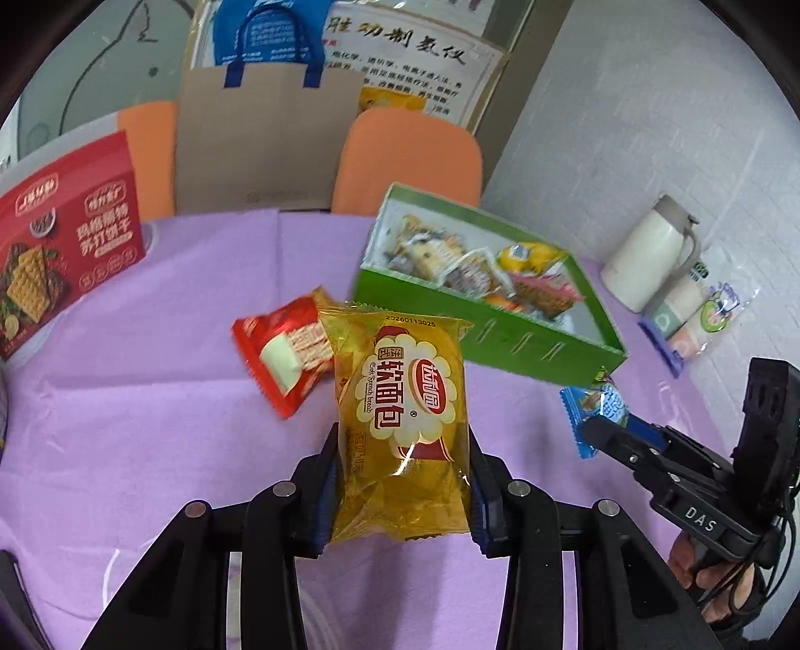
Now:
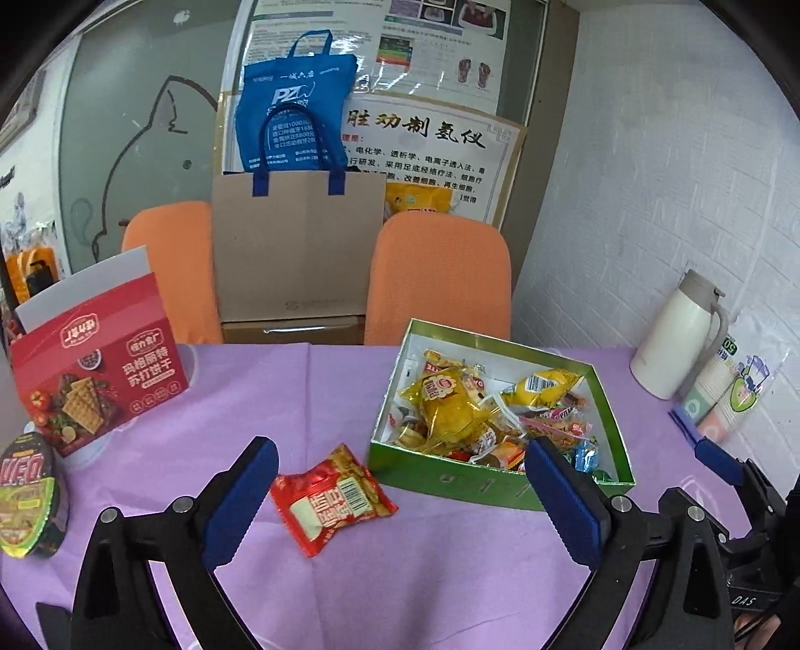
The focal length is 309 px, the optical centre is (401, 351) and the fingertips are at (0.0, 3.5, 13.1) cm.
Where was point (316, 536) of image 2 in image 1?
[294, 385]
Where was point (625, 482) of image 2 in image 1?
[615, 350]
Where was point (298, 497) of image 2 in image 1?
[271, 336]
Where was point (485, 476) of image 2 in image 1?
[485, 317]
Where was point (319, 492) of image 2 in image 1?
[298, 328]
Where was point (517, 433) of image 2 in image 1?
[506, 292]
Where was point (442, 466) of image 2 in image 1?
[438, 299]
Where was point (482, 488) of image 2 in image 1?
[479, 335]
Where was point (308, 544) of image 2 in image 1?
[282, 400]
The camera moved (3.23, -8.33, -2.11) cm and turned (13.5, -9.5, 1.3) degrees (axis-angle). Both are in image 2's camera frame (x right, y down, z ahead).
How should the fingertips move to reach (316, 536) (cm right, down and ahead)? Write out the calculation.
Match in image 1: (294, 385)
Lens distortion: too large to triangulate
Depth by eye: about 21.2 cm
Right of the camera: about -6.9 cm
Down from the camera: about 15.1 cm
From the fingertips = (right, down, depth) - fingertips = (-6.9, 15.1, 21.2) - (0.0, 3.5, 13.1) = (-6.9, 11.6, 8.1) cm
Between the fingers? no
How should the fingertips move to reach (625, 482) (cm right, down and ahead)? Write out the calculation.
Match in image 1: (615, 350)
Lens distortion: too large to triangulate
Depth by eye: about 23.1 cm
Right of the camera: about 22.7 cm
Down from the camera: about 13.3 cm
From the fingertips = (right, down, depth) - fingertips = (22.7, 13.3, 23.1) - (0.0, 3.5, 13.1) = (22.7, 9.8, 10.0) cm
Between the fingers? no
